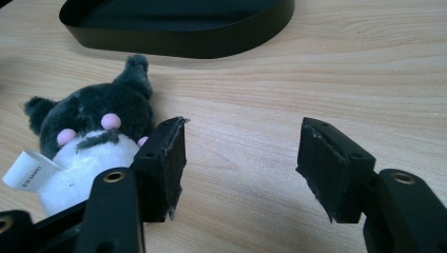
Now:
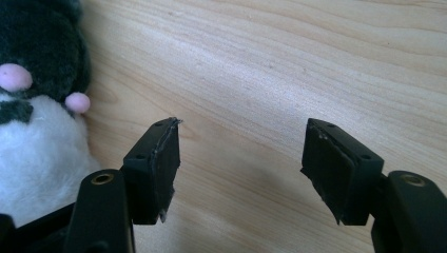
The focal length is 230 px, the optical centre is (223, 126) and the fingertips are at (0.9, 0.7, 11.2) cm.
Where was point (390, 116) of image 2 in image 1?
[421, 124]
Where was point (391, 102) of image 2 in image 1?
[416, 113]
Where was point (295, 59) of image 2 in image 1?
[312, 97]
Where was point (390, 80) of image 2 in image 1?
[406, 96]
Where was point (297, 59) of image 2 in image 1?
[313, 97]
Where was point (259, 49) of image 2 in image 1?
[280, 96]
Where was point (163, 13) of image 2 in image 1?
[205, 88]
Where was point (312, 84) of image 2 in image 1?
[332, 112]
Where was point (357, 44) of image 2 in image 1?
[364, 78]
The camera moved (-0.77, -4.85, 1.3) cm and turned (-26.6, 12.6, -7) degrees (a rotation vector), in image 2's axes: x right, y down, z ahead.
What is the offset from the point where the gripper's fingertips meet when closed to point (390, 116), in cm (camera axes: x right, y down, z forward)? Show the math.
Match in image 1: (421, 124)
Lens distortion: small
With the camera's turn undone = (421, 124) rotated by (26.6, -12.6, 7) degrees = (363, 39)
Shift in y = 39 - 116 = -77 px
Pixels from centre = 39 - 126 = -87 px
Depth = (focal length · move down - pixels from centre · move ahead) / shift = (230 · (-4.85) - (-87) · 1.3) / (-77) = (-1115.5 - (-113.1)) / (-77) = -1002.4 / (-77) = 13.0 cm
Right of the camera = (x - centre x) · depth / focal length = (390 - 223) · 13.0 / 230 = 9.4 cm
Down from the camera = (y - centre y) · depth / focal length = (116 - 126) · 13.0 / 230 = -0.6 cm
From the fingertips = (right, down, depth) - fingertips = (9.4, -0.6, 13.0) - (0.9, 0.7, 11.2) = (8.5, -1.3, 1.8) cm
Between the fingers? no
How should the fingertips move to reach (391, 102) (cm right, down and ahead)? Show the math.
Match in image 1: (416, 113)
Lens distortion: small
With the camera's turn undone = (416, 113) rotated by (26.6, -12.6, 7) degrees = (364, 27)
Shift in y = 27 - 102 = -75 px
Pixels from centre = 27 - 126 = -99 px
Depth = (focal length · move down - pixels from centre · move ahead) / shift = (230 · (-4.85) - (-99) · 1.3) / (-75) = (-1115.5 - (-128.7)) / (-75) = -986.8 / (-75) = 13.2 cm
Right of the camera ≈ 9.8 cm
Down from the camera ≈ -1.4 cm
From the fingertips = (right, down, depth) - fingertips = (9.8, -1.4, 13.2) - (0.9, 0.7, 11.2) = (8.9, -2.1, 2.0) cm
Between the fingers? no
